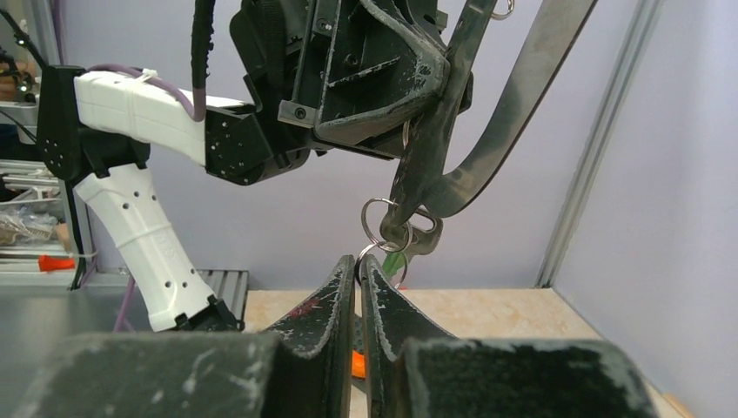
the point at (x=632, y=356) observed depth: 72.5 cm
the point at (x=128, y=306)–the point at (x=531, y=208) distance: 84.4 cm
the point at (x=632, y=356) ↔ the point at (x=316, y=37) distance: 84.4 cm
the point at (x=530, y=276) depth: 96.1 cm
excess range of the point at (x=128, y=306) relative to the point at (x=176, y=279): 21.1 cm
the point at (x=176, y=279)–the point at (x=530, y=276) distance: 83.0 cm
